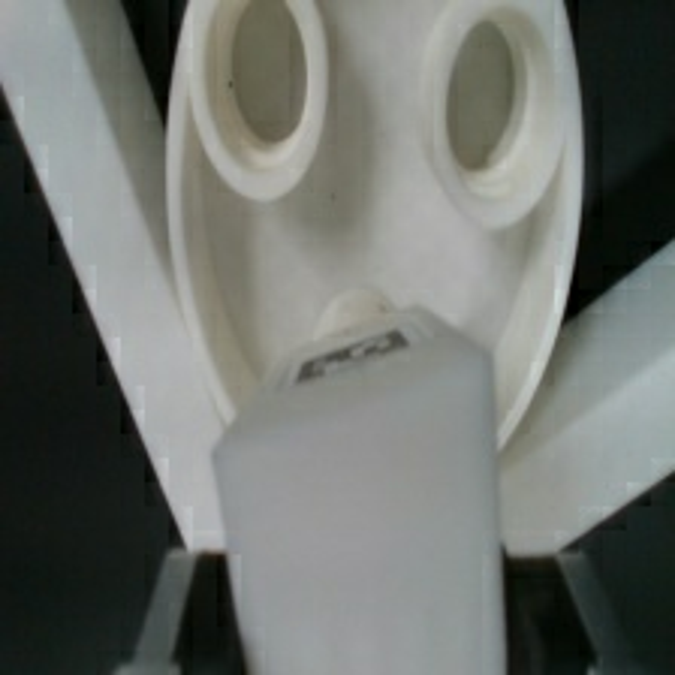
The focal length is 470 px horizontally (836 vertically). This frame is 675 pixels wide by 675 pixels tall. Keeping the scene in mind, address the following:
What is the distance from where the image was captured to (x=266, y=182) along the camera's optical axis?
0.120 m

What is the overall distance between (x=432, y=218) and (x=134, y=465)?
113mm

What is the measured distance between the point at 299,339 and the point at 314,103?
0.045 m

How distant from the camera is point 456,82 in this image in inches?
5.24

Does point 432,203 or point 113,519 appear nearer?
point 432,203

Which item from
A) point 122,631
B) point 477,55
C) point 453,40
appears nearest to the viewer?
point 453,40

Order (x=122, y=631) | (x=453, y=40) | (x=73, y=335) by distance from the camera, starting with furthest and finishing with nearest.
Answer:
(x=122, y=631) > (x=73, y=335) > (x=453, y=40)

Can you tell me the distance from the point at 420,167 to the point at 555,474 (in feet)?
0.200

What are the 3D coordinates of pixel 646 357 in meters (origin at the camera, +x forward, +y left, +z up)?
(0.127, -0.081, -0.004)

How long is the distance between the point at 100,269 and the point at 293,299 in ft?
0.172

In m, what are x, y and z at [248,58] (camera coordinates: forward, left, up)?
(0.131, 0.026, 0.042)

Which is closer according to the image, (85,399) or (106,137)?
(106,137)

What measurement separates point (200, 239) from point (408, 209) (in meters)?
0.059

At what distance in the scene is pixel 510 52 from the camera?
0.433ft

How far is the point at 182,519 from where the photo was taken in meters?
0.137

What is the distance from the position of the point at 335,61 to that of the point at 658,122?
9.7 cm

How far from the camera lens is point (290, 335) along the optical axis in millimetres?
147

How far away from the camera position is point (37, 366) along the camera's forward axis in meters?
0.161

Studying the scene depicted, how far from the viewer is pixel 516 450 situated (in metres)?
0.133

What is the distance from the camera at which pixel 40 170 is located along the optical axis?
0.386 ft

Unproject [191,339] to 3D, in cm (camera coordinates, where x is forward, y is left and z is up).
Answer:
(12.7, 4.0, -0.1)

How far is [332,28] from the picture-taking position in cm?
13.0

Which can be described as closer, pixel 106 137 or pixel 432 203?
pixel 106 137
